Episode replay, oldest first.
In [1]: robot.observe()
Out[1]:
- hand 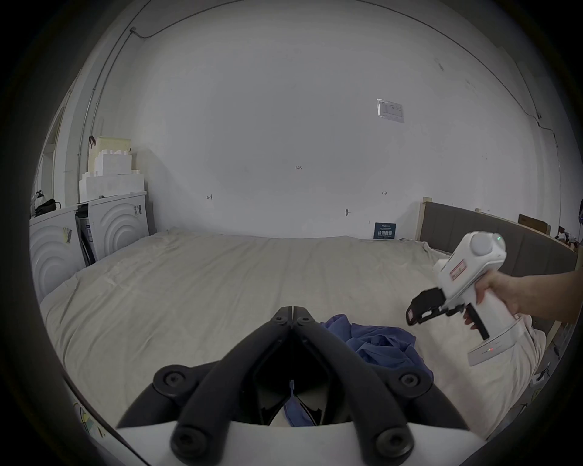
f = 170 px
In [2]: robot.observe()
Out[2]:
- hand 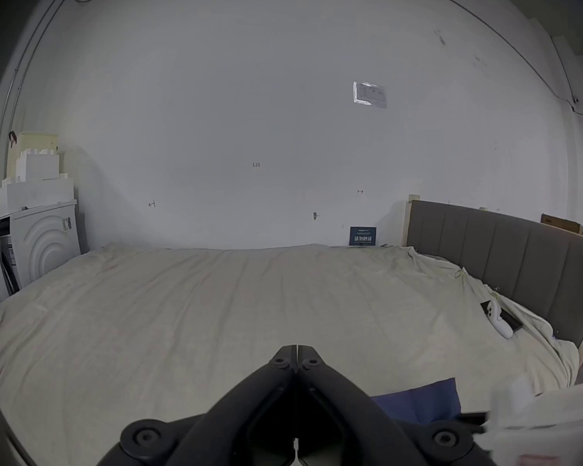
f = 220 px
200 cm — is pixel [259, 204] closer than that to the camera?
Yes
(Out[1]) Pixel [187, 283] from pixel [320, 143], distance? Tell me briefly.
Straight-line distance, pixel [187, 283] to pixel [320, 143]: 105.7 cm.
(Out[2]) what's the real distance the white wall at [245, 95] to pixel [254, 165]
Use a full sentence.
distance from the white wall at [245, 95] to pixel [254, 165] is roughly 42.1 cm
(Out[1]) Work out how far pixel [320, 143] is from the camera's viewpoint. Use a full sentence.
From the lens, pixel [320, 143] is about 101.4 cm away.
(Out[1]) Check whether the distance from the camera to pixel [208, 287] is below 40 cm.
No
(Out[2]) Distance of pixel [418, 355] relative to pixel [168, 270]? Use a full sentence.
The vector from pixel [168, 270] to pixel [418, 355] has a length of 87.0 cm.
